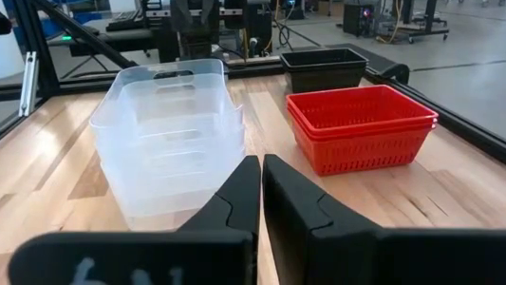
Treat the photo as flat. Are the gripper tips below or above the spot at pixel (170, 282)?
Above
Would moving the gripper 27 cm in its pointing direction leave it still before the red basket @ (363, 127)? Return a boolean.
False
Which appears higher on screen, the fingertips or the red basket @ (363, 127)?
The red basket @ (363, 127)
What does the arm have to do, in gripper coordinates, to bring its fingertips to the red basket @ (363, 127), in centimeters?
13.6 cm right, 7.4 cm down, 21.4 cm forward
